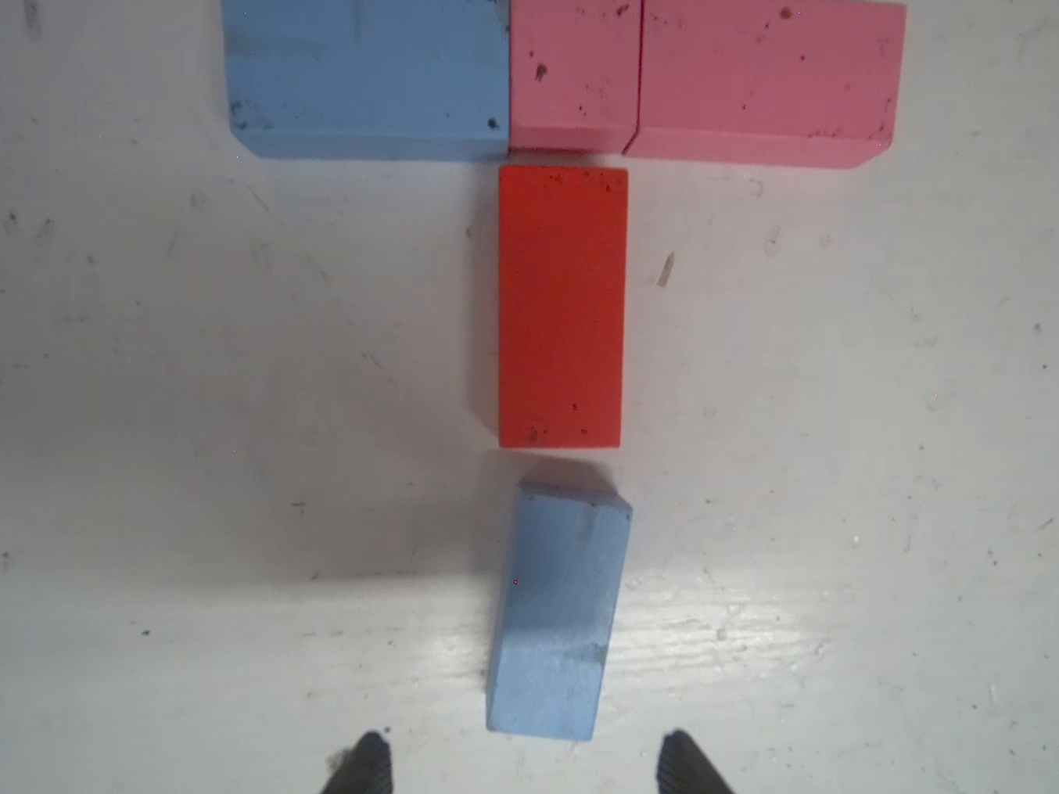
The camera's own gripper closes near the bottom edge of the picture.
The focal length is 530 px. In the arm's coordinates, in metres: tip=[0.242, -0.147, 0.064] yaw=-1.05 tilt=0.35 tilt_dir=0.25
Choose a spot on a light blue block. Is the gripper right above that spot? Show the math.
Light blue block: at (559, 609)
Going straight down, the gripper lands at: (506, 648)
Error right in the image ~ 0.013 m
Error up in the image ~ 0.009 m
Image right, in the arm's axes = (cos(yaw), sin(yaw)) = (cos(-1.05), sin(-1.05)) = (0.498, -0.867)
Image up, in the arm's axes = (-sin(yaw), cos(yaw)) = (0.867, 0.498)
Move = error right * image right + error up * image up = 0.013 * (0.498, -0.867) + 0.009 * (0.867, 0.498) = (0.014, -0.007) m
Goal = tip + move = (0.242, -0.147) + (0.014, -0.007) = (0.256, -0.154) m
Length of the move = sqrt(0.014**2 + (-0.007)**2) = 0.016 m
Lined up (within 0.02 m)? 0.016 < 0.02, so yes
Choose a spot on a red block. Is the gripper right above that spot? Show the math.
Red block: at (561, 303)
Going straight down, the gripper lands at: (506, 648)
Error right in the image ~ 0.013 m
Error up in the image ~ 0.079 m
Image right, in the arm's axes = (cos(yaw), sin(yaw)) = (cos(-1.05), sin(-1.05)) = (0.498, -0.867)
Image up, in the arm's axes = (-sin(yaw), cos(yaw)) = (0.867, 0.498)
Move = error right * image right + error up * image up = 0.013 * (0.498, -0.867) + 0.079 * (0.867, 0.498) = (0.075, 0.028) m
Goal = tip + move = (0.242, -0.147) + (0.075, 0.028) = (0.317, -0.119) m
Length of the move = sqrt(0.075**2 + 0.028**2) = 0.080 m
Lined up (within 0.02 m)? 0.080 >= 0.02, so no
